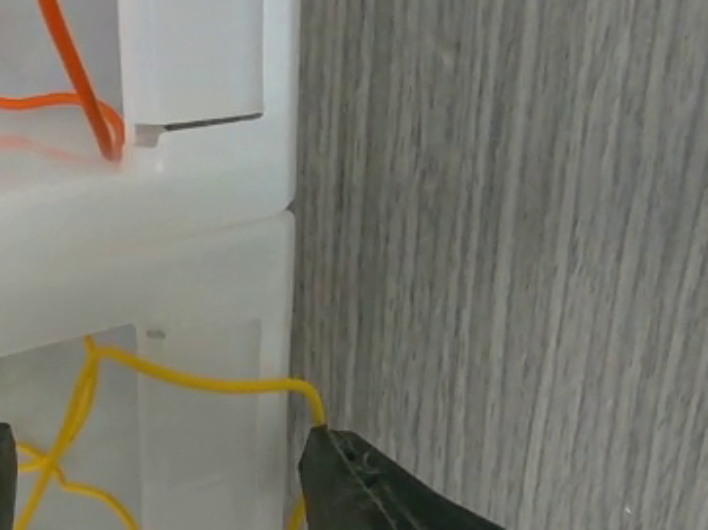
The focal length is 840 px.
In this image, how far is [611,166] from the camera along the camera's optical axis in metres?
0.156

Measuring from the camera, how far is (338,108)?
0.156 meters

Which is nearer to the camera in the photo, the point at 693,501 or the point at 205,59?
the point at 205,59

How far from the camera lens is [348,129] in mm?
157

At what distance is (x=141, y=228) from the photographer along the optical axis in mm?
112

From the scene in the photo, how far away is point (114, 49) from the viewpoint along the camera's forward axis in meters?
0.151

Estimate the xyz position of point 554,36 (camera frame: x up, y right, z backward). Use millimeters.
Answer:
(37, 32, -150)

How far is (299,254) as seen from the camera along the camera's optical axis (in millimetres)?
166

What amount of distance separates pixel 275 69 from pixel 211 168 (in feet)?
0.055

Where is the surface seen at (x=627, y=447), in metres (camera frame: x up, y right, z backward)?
(-0.036, 0.052, -0.173)

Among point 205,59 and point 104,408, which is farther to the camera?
point 104,408

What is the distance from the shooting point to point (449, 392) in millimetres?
172

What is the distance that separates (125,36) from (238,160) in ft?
0.075

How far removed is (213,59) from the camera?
0.115m

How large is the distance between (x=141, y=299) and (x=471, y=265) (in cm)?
7.0

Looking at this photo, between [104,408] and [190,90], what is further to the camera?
[104,408]

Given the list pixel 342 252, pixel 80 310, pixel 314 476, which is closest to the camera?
pixel 80 310

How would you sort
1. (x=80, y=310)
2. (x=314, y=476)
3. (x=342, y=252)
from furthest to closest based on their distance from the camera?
1. (x=342, y=252)
2. (x=314, y=476)
3. (x=80, y=310)

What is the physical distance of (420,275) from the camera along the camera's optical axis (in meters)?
0.165

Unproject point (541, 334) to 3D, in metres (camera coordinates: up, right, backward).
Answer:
(-0.013, 0.034, -0.167)

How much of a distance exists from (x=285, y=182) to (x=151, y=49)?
1.11 inches

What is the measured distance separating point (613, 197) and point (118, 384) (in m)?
0.102

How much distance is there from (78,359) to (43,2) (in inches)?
2.85
